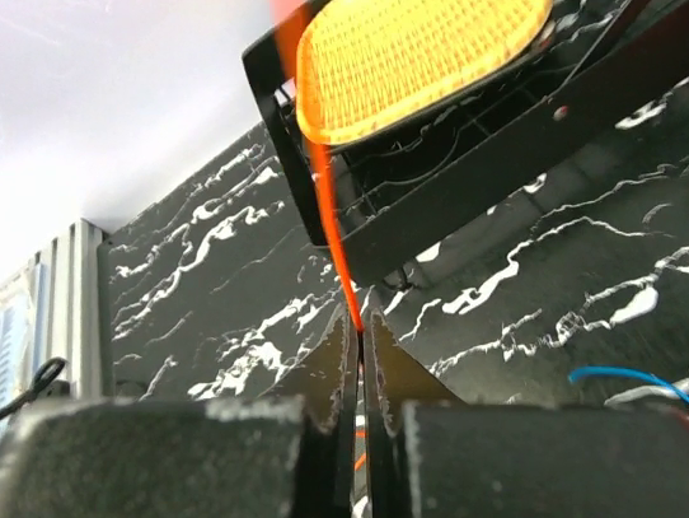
**Next: the spot at (162, 125) or the spot at (173, 284), which is closer to the camera?
(a) the spot at (162, 125) (b) the spot at (173, 284)**
(b) the spot at (173, 284)

**How much depth separates the spot at (343, 444) from the spot at (183, 358)?
(a) 61cm (b) 35cm**
(b) 35cm

**Depth estimate for the spot at (127, 8), please.
(a) 25cm (b) 44cm (c) 15cm (d) 8cm**
(b) 44cm

**Could you estimate how far the spot at (670, 266) is from the camera?
(a) 56cm (b) 25cm (c) 37cm**
(b) 25cm

**How far away does the spot at (141, 243) sit from the point where this was shot?
(a) 102cm (b) 204cm (c) 51cm**
(c) 51cm

**Estimate the real-world distance between the spot at (183, 358) and the spot at (670, 266).
(a) 157cm (b) 34cm (c) 73cm**
(b) 34cm

